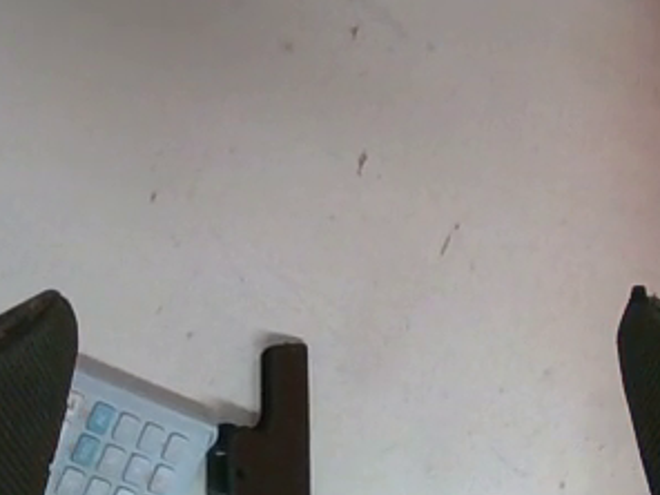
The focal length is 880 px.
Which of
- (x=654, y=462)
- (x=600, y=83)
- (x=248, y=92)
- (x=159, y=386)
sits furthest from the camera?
(x=600, y=83)

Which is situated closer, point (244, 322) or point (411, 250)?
point (244, 322)

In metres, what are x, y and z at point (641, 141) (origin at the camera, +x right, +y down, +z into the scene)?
(0.166, -0.057, 0.461)

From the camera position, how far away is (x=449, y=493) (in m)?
0.406

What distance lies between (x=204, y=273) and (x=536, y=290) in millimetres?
165

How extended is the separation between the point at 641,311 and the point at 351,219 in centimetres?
26.8

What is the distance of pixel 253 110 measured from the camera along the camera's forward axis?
0.391 m

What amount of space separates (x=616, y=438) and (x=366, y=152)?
0.191 meters

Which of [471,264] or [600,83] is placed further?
[600,83]

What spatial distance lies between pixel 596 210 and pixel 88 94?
0.256m

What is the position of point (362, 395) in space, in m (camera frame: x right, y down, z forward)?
(0.015, 0.066, 0.396)

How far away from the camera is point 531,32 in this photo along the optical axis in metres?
0.444

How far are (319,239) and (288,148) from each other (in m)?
0.044

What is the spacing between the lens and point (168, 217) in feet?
1.228

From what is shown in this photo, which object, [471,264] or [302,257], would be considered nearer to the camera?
[302,257]

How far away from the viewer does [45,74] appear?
1.190ft

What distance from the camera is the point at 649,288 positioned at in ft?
1.489

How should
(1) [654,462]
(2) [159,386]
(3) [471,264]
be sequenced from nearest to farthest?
(1) [654,462] → (2) [159,386] → (3) [471,264]

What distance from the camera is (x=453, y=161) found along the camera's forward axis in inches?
16.63

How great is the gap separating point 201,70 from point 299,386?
0.144 metres

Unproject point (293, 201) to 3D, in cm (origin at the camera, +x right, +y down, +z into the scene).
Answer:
(-1.6, -2.1, 39.4)

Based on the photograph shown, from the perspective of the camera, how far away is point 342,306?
0.397 metres

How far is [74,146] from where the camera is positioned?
1.195 ft
